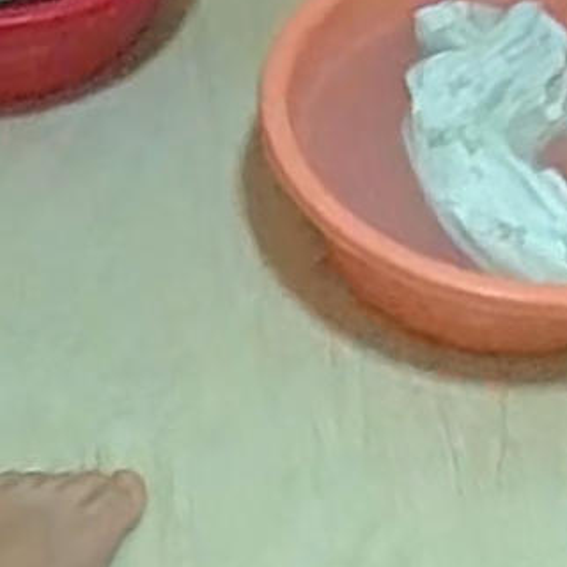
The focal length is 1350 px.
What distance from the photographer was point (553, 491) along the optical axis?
874mm

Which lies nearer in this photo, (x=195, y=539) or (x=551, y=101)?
(x=195, y=539)

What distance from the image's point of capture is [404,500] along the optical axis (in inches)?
33.96

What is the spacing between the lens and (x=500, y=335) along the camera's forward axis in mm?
947

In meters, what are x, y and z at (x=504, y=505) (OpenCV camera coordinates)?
(0.138, 0.140, 0.866)

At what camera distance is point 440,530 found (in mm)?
853

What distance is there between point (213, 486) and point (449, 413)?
0.17 meters

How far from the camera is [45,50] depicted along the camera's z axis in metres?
1.02

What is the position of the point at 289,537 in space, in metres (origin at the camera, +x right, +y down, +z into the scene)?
(0.004, 0.157, 0.843)

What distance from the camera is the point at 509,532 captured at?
854mm

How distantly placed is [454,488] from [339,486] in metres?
0.07

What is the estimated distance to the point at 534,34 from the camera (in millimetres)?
999

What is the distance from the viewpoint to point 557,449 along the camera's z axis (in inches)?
35.16

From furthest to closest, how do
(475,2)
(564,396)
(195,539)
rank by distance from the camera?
(475,2), (564,396), (195,539)

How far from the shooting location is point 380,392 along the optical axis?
91.5 cm

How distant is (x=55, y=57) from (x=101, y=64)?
0.194ft

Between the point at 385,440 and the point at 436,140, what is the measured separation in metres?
0.21

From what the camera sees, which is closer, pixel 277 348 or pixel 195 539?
pixel 195 539

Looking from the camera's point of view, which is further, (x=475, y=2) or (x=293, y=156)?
(x=475, y=2)

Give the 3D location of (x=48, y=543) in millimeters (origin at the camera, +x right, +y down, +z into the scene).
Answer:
(-140, 155, 804)

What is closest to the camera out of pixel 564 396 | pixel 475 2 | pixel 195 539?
pixel 195 539

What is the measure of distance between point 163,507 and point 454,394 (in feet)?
0.70

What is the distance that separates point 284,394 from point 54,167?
28.7 centimetres
